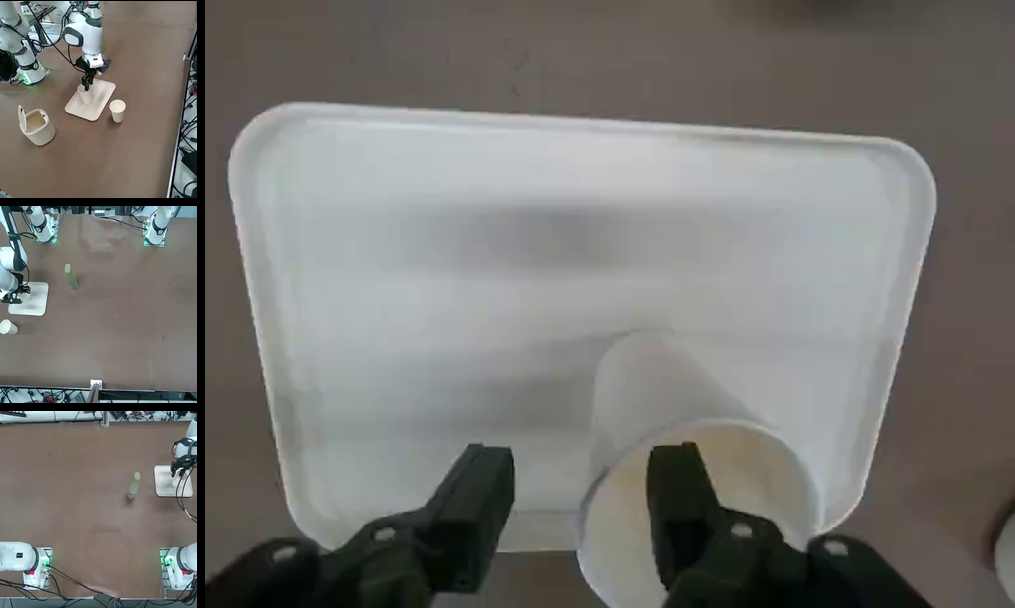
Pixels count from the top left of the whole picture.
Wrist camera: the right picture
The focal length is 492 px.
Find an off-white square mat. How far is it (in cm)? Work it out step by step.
Position in the image: (460, 254)
Edges: (255, 321), (896, 357)
Apparent size = √((896 - 255)² + (357 - 321)²) = 642 px
Actual size ≈ 31.2 cm
Depth = focal length · actual size / apparent size = 492 · 31.2 / 642 = 23.9 cm
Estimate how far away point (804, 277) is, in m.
0.238
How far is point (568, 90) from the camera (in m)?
0.205
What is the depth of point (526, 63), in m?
0.200
